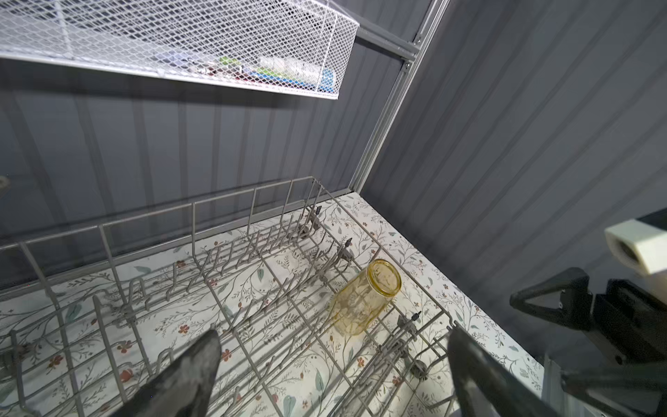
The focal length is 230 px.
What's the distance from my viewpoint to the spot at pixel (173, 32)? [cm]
22.2
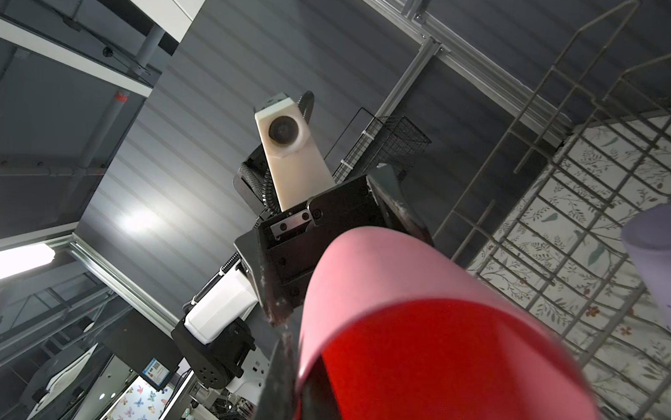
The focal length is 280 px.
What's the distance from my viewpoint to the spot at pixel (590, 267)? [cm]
48.3
